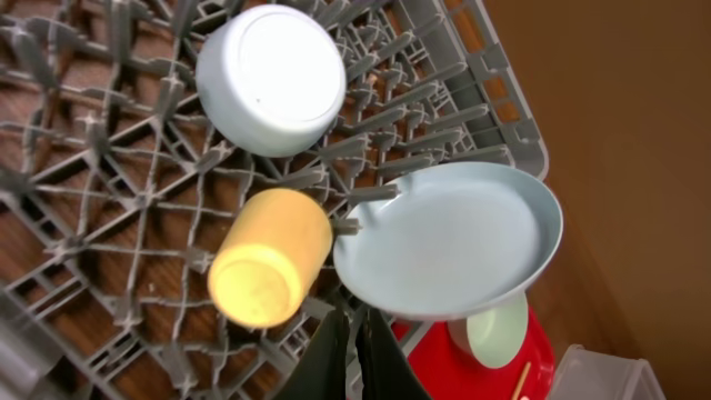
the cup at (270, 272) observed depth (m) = 0.21
